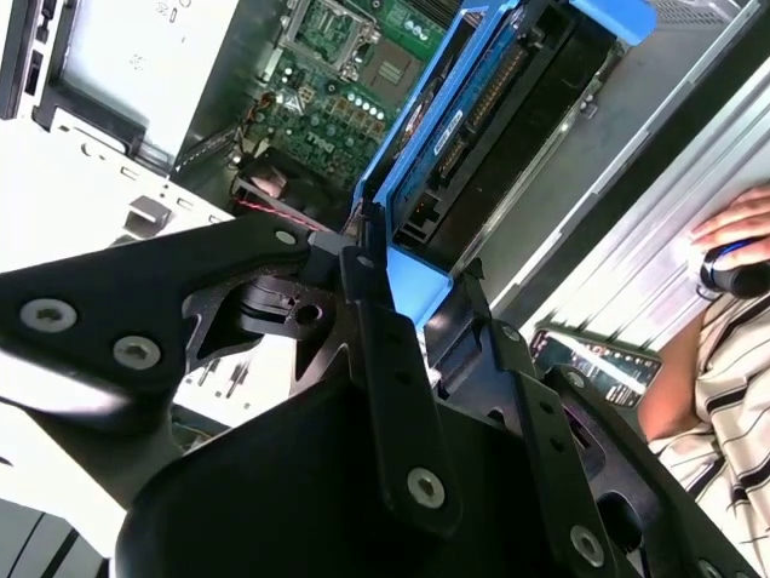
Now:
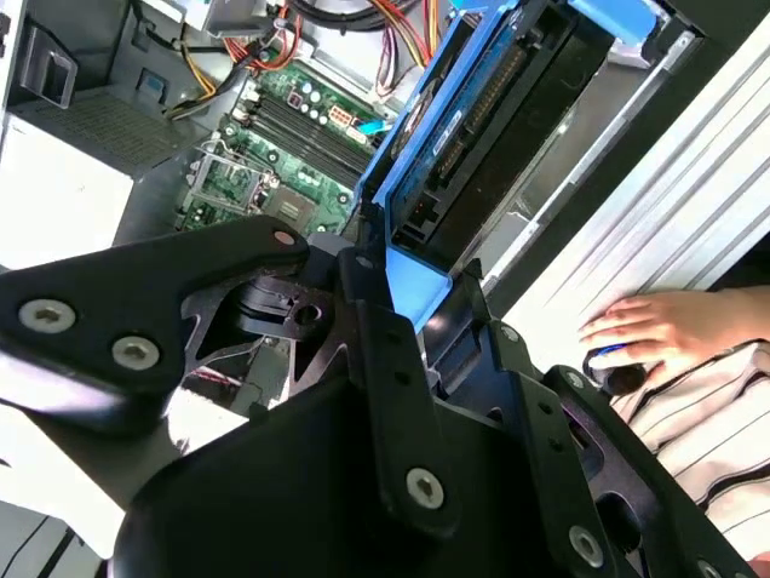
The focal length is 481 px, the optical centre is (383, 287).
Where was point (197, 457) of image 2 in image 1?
on the gripper
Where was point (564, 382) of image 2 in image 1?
on the gripper
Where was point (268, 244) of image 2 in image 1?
on the gripper
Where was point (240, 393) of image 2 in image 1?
hidden
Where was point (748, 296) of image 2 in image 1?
out of view
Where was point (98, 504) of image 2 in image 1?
on the gripper
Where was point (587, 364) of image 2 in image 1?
[708, 264]
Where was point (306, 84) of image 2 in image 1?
out of view
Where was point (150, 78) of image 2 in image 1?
out of view
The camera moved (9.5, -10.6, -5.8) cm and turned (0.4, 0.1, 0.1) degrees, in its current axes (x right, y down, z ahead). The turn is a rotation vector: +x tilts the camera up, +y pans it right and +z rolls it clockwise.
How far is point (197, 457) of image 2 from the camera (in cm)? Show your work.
In image 1: it moves with the camera, so can't triangulate
Depth by eye ≈ 6.2 cm
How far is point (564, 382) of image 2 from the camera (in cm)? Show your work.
In image 1: it moves with the camera, so can't triangulate
Depth by eye ≈ 11.6 cm
